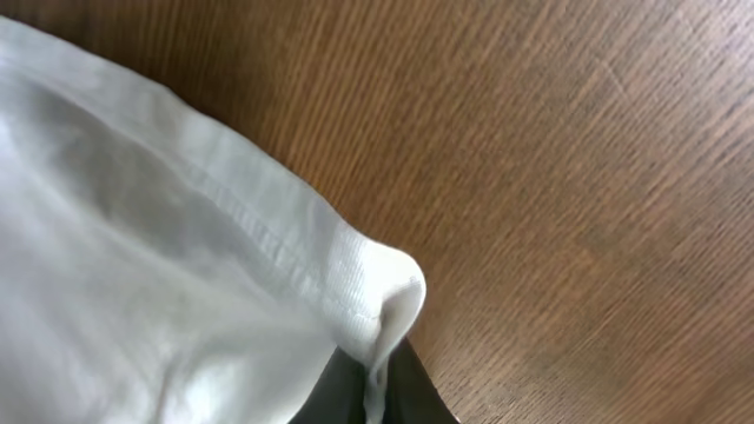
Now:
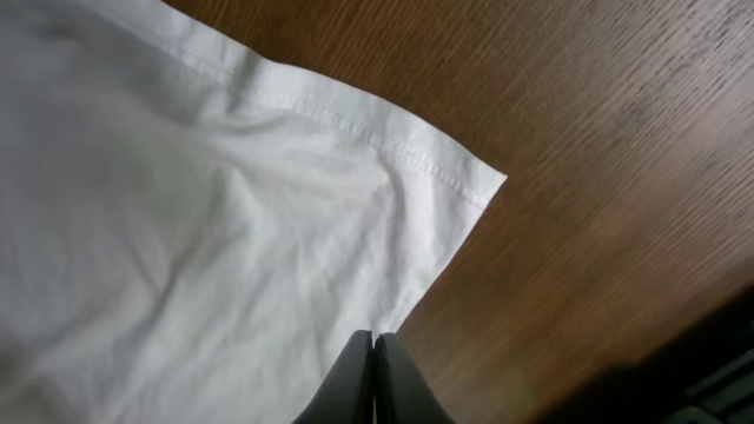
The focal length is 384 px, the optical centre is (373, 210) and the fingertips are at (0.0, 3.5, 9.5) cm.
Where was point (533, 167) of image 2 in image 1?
[635, 203]
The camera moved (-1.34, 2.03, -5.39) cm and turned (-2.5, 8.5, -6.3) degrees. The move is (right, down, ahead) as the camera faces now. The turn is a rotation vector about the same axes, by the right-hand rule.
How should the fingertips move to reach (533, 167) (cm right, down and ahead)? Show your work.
Match in image 1: (635, 203)
Lens distortion: small
Corrected for the turn = (635, 203) rotated by (2.5, -8.5, 6.3) degrees = (559, 211)
Parallax in y = 211 - 167 = 44 px
Pixels from centre = 211 - 210 = 1 px
Depth = (focal length × move down - pixels from centre × move ahead) / parallax = (384 × 2.03 - 1 × (-5.39)) / 44 = (779.52 - (-5.39)) / 44 = 784.91 / 44 = 17.8 cm
Right of the camera = (x - centre x) × depth / focal length = (533 - 373) × 17.8 / 384 = 7.4 cm
Down from the camera = (y - centre y) × depth / focal length = (167 - 210) × 17.8 / 384 = -2.0 cm
From the fingertips = (right, down, depth) - fingertips = (7.4, -2.0, 17.8) - (0.0, 3.5, 9.5) = (7.4, -5.5, 8.3) cm
Between the fingers? no
